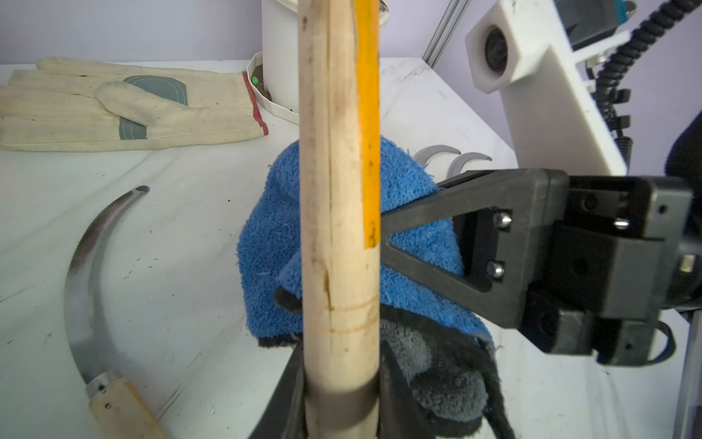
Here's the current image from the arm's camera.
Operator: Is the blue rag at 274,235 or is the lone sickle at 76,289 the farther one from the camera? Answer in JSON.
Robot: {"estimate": "lone sickle"}
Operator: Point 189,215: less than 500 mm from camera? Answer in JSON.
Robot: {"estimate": true}
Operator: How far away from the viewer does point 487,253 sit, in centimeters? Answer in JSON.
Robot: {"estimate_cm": 12}
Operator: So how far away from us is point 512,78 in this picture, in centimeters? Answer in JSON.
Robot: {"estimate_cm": 11}
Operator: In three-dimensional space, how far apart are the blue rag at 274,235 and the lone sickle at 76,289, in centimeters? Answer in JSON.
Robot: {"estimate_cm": 19}
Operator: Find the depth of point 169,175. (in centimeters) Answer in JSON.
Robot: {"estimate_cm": 27}
